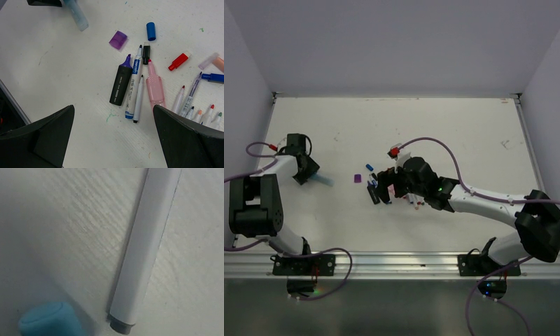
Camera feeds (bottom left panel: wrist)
How far away from the viewer does the surface at (163,302) sit (inches)? No need to be exact.
=> 6
How long would a straight line from the surface at (21,331) to the surface at (183,311) be (inches)? No need to be exact.
=> 3
For the surface at (183,311) and the surface at (117,200), whose distance to the camera is larger?
=> surface at (183,311)
In the actual world, the surface at (50,324) is how far from the surface at (117,200) (inches)? No need to be exact.
=> 2
